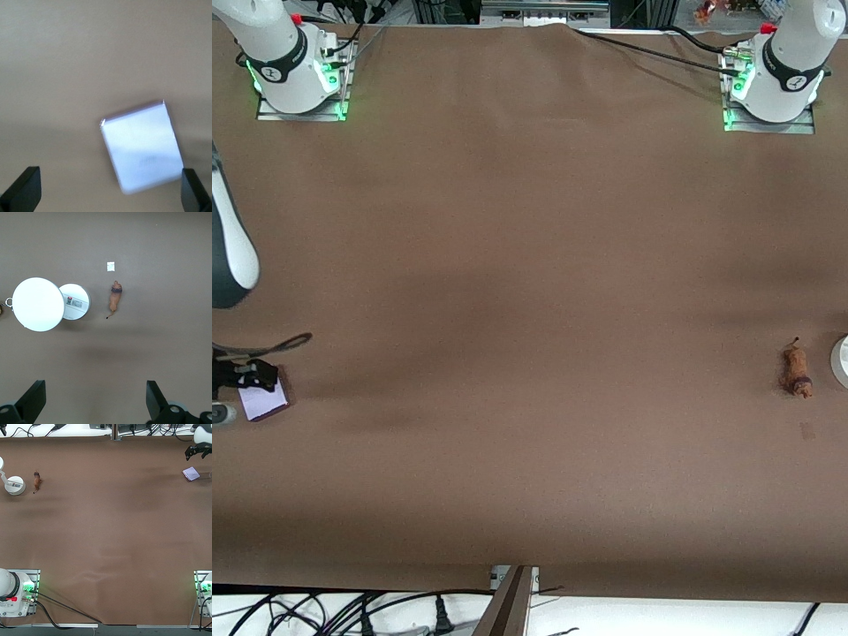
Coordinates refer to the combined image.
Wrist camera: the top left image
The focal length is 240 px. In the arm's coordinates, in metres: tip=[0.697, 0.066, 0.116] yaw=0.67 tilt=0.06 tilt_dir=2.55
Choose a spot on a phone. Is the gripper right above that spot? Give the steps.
Phone: at (142, 146)
Spot straight below the gripper: (120, 135)
Offset right in the picture ≈ 0.024 m
Offset up in the picture ≈ -0.014 m
Picture right, in the arm's axes = (cos(yaw), sin(yaw)) = (cos(0.67), sin(0.67)) = (0.784, 0.621)
Picture up, in the arm's axes = (-sin(yaw), cos(yaw)) = (-0.621, 0.784)
Move = offset right × picture right + offset up × picture up = 0.024 × (0.784, 0.621) + (-0.014) × (-0.621, 0.784) = (0.028, 0.004) m
New position = tip + move = (0.697, 0.066) + (0.028, 0.004) = (0.725, 0.070) m
Distance to move = √(0.028² + 0.004²) = 0.028 m
Lined up (within 0.02 m)? 0.028 ≥ 0.02, so no
